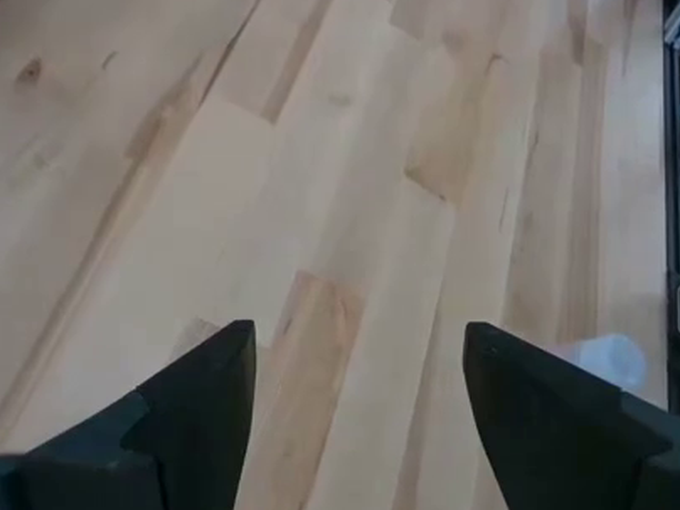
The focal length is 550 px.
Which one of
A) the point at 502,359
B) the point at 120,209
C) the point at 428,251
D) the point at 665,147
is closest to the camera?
the point at 502,359

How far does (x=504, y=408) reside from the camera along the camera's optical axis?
8.9cm

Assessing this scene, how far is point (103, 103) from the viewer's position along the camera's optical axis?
289mm

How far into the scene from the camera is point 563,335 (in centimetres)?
36.8

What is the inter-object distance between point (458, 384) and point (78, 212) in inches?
8.98

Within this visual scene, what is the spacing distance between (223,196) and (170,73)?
0.082 meters

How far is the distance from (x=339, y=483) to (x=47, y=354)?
15.2 centimetres

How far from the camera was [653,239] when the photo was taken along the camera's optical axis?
44.4 cm

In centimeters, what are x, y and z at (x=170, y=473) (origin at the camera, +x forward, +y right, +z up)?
(6.1, -1.9, -2.5)

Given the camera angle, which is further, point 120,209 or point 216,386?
point 120,209

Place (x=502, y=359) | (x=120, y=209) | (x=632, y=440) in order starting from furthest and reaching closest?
(x=120, y=209) > (x=502, y=359) > (x=632, y=440)

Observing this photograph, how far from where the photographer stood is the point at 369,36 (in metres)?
0.392

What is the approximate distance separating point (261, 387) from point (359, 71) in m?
0.224

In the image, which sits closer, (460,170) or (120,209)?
(120,209)

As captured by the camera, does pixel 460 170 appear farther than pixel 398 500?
Yes

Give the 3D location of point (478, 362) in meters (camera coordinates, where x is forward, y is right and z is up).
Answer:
(0.099, 0.025, -0.019)

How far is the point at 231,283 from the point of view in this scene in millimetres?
285

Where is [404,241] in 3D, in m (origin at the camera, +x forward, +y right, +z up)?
(0.341, 0.040, 0.008)

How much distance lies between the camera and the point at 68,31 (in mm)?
295

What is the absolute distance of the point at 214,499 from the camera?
7.8 cm

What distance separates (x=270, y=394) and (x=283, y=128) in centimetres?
15.9

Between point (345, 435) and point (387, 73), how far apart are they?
246mm

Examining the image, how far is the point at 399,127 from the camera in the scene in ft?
1.223
